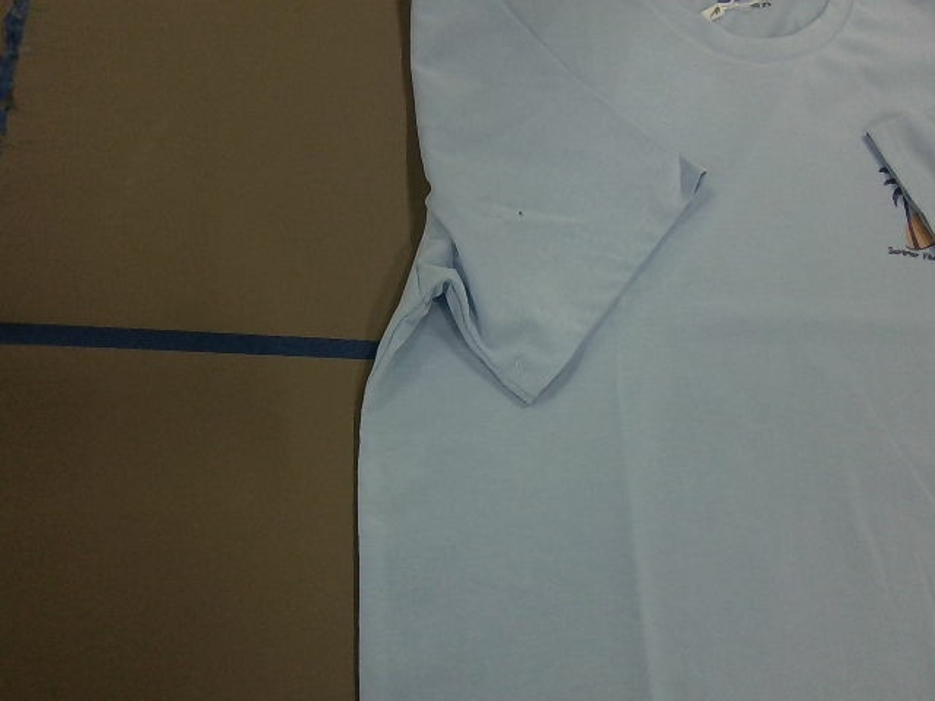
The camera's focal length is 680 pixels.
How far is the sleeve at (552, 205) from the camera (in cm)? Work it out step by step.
Real size: about 14.5 cm
Edges: (430, 192), (675, 220)
Size in pixels = sqrt((675 - 430)^2 + (220 - 192)^2) = 247 px
Distance = focal length * real size / size in pixels = 680 * 14.5 / 247 = 39.9 cm
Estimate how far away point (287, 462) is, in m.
0.320
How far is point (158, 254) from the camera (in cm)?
33.2
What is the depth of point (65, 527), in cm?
29.3
